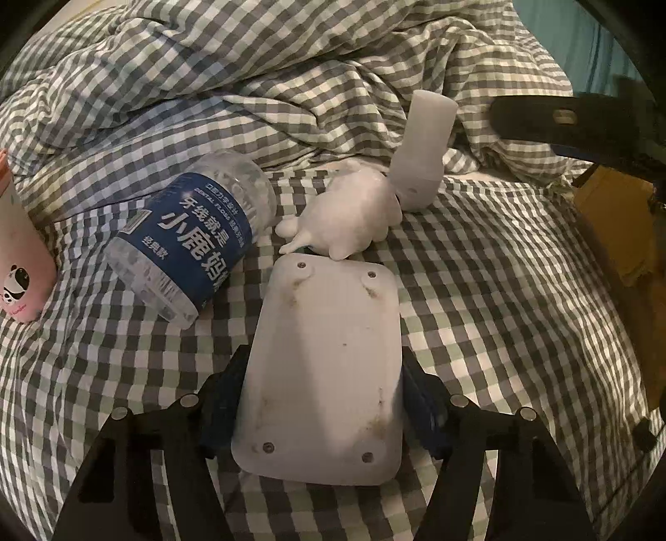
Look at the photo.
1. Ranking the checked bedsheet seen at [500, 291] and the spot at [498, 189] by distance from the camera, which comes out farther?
spot at [498, 189]
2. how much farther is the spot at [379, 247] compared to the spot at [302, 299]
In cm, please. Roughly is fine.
5
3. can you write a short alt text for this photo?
a black gripper reaches toward a white rounded panel on checked bedding, with a few small items nearby.
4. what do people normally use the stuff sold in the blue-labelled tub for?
cleaning between teeth
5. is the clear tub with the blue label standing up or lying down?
it's lying on its side.
